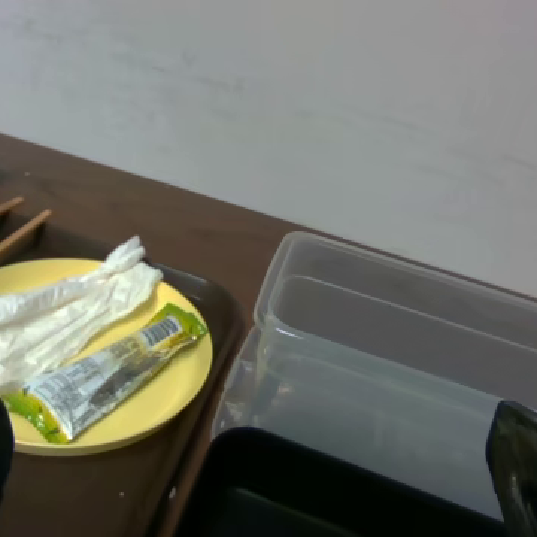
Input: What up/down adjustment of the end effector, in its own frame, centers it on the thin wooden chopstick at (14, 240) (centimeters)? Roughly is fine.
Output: Down by 8 cm
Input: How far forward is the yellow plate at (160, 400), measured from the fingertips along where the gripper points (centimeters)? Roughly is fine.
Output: 18 cm
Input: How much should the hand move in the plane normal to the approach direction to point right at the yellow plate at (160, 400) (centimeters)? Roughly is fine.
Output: Left by 6 cm; down by 14 cm
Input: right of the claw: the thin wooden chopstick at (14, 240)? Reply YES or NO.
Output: NO
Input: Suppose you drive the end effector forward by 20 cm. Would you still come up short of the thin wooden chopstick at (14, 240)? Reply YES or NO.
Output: YES
